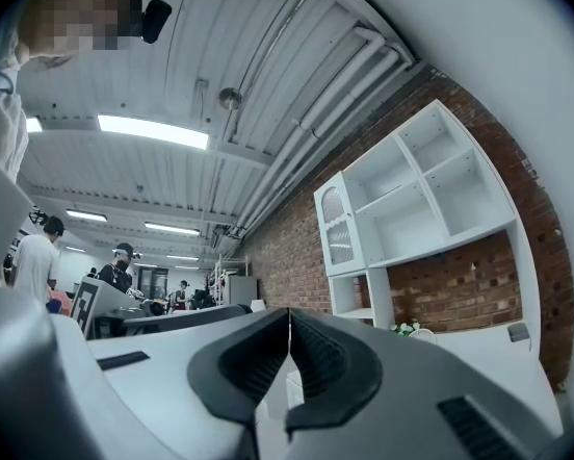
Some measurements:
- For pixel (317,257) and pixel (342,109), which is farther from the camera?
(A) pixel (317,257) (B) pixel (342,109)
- A
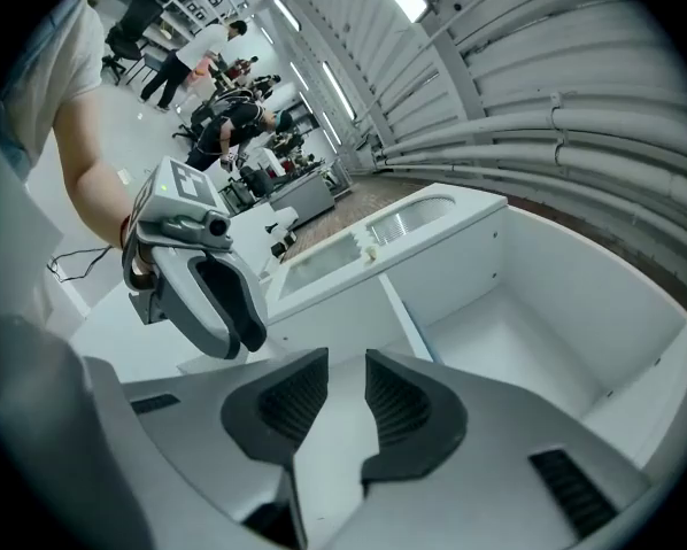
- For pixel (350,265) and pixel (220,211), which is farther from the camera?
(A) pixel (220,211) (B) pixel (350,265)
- B
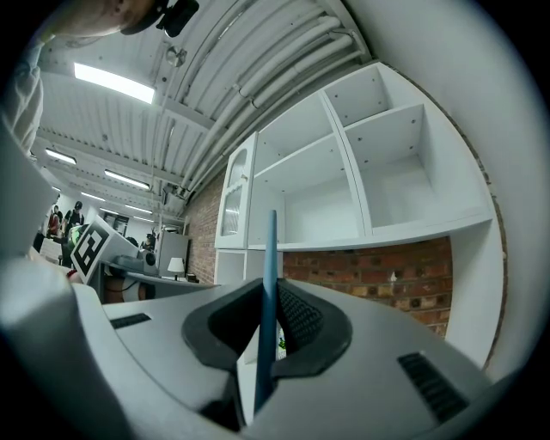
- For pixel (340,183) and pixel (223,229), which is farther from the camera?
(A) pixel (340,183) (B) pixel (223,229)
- B
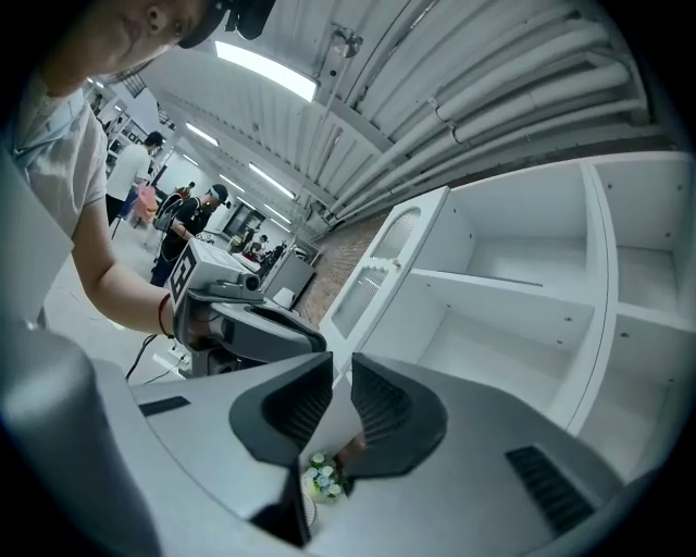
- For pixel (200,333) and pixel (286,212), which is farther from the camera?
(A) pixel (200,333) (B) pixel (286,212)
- B
